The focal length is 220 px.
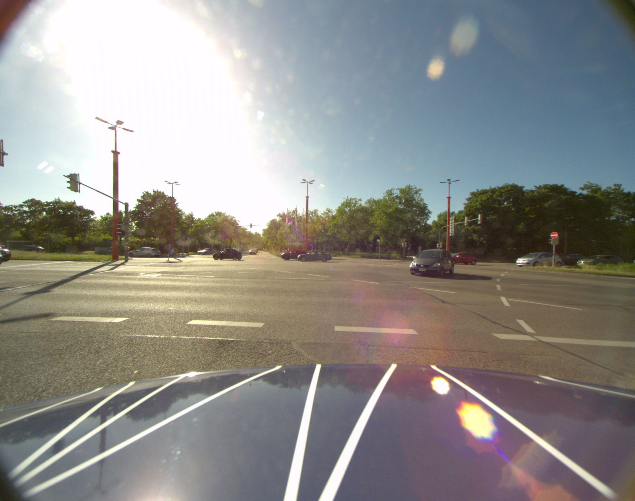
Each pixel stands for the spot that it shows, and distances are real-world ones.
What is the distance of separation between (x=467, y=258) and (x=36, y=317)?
3304cm

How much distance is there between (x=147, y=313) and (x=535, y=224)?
170 feet

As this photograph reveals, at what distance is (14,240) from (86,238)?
12.1 metres

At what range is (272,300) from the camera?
23.5 feet

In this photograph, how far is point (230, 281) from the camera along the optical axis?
35.9ft

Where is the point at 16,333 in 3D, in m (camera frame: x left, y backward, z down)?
(5.88, -4.33, 1.57)

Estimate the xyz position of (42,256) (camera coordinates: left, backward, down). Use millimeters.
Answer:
(26029, -21026, 318)

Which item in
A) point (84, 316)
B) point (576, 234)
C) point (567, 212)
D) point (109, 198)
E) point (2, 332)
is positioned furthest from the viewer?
point (576, 234)

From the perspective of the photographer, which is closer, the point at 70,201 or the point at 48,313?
the point at 48,313

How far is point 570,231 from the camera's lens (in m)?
35.7

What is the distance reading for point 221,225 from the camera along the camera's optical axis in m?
59.3

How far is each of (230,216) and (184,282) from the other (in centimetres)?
6961

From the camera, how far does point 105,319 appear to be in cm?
520

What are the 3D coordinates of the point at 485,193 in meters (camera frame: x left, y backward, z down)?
(-32.71, -43.68, -11.65)

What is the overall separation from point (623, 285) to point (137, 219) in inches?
2614

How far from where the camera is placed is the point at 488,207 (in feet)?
122

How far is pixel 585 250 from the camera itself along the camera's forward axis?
1503 inches

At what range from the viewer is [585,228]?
3499 cm

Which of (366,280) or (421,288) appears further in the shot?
(366,280)

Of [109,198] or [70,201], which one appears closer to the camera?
[109,198]

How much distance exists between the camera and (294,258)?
31.9m

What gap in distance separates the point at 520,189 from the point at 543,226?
367 inches

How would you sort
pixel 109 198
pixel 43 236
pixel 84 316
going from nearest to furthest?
1. pixel 84 316
2. pixel 109 198
3. pixel 43 236
